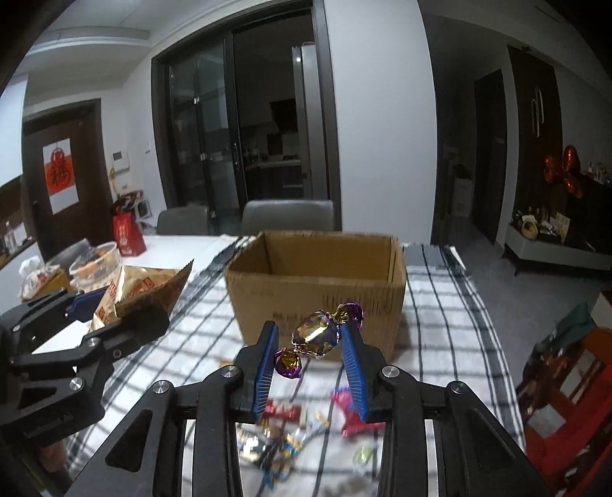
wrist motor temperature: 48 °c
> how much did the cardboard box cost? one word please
unknown
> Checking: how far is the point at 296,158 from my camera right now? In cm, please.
333.4
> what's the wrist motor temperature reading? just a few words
48 °c
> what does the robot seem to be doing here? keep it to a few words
picking up wrapped candies
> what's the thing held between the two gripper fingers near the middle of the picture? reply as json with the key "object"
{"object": "wrapped candy"}
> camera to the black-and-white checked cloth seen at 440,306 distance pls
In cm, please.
42.0
